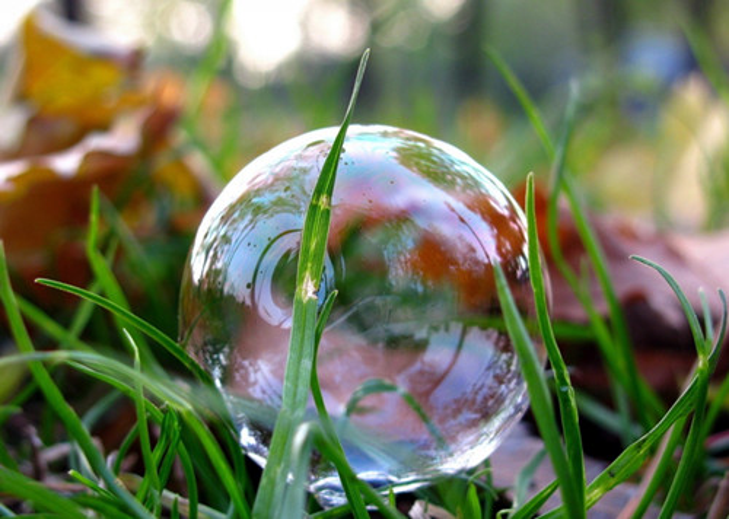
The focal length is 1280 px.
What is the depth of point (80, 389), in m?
0.29
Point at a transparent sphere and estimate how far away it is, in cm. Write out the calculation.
Pixel: (385, 303)
Opposite edges: (260, 158), (484, 458)
Size in the image = √((484 − 260)² + (458 − 158)²) = 374 px
Actual size ≈ 6.1 cm
Distance from the camera = focal length × actual size ÷ size in the image = 1280 × 6.1 ÷ 374 = 20.9 cm
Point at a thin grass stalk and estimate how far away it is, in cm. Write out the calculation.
Pixel: (551, 223)
Opposite edges: (490, 48), (627, 439)
Size in the image = √((627 − 490)² + (439 − 48)²) = 414 px
Actual size ≈ 8.2 cm
Distance from the camera = focal length × actual size ÷ size in the image = 1280 × 8.2 ÷ 414 = 25.4 cm
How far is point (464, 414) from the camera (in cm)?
20.6
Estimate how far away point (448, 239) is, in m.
0.21
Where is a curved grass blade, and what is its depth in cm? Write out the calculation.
Pixel: (556, 352)
Opposite edges: (527, 180), (582, 506)
Size in the image = √((582 − 527)² + (506 − 180)²) = 331 px
Actual size ≈ 4.7 cm
Distance from the camera = focal length × actual size ÷ size in the image = 1280 × 4.7 ÷ 331 = 18.2 cm
